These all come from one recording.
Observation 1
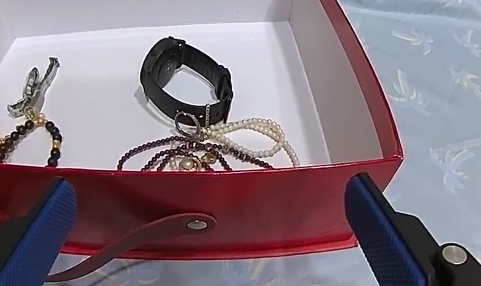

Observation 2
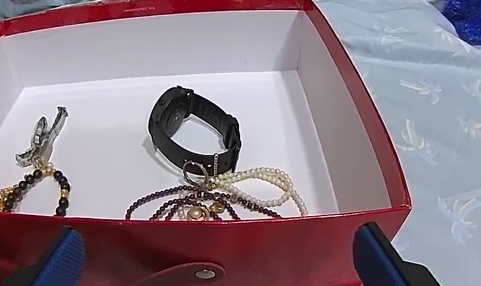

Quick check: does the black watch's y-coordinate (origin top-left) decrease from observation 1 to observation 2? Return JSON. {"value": "no"}
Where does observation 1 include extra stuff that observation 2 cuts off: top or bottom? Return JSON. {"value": "bottom"}
